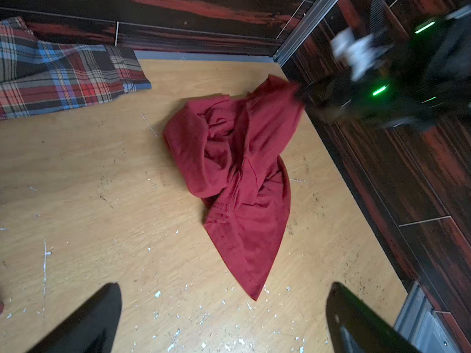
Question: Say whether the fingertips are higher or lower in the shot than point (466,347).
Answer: higher

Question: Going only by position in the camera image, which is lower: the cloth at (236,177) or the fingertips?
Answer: the fingertips

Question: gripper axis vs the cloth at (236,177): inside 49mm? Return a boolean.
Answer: false

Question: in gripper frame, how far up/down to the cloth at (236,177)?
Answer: down 92mm

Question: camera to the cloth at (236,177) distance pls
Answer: about 381mm

